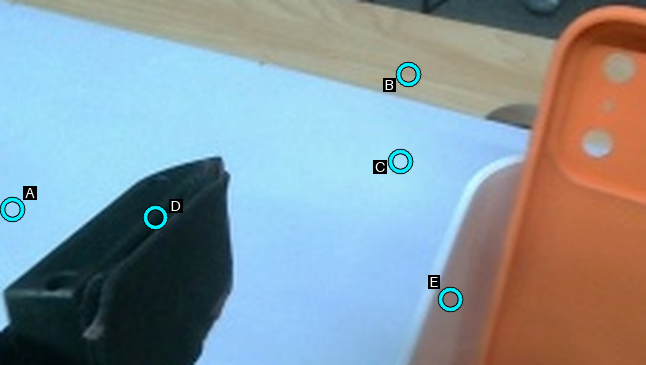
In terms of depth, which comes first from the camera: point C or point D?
point D
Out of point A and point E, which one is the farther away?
point A
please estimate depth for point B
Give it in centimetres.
36.1
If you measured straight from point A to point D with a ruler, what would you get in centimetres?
27.1
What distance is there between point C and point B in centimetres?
8.8
